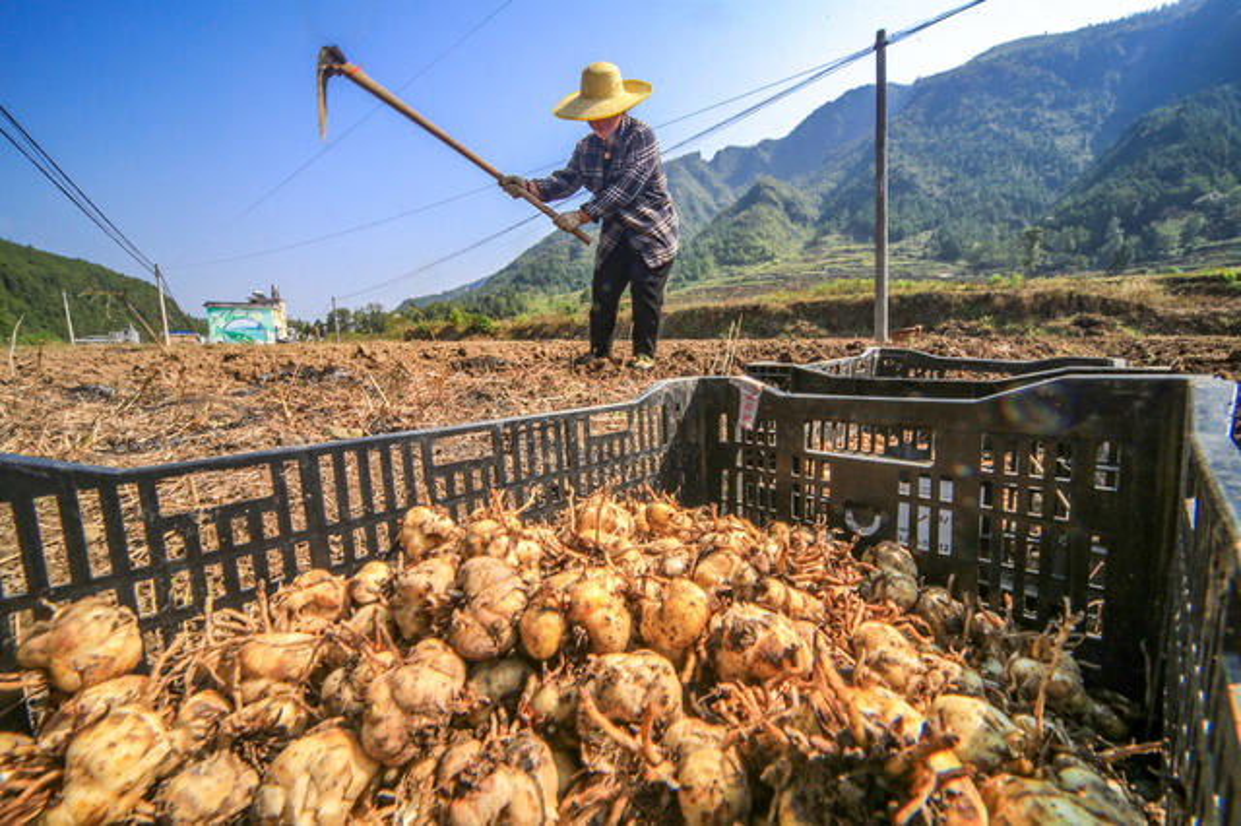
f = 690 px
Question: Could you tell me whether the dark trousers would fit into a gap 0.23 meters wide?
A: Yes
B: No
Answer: B

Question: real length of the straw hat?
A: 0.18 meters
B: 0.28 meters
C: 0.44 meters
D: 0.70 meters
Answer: C

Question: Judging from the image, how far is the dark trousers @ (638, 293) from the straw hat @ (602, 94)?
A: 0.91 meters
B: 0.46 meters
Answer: A

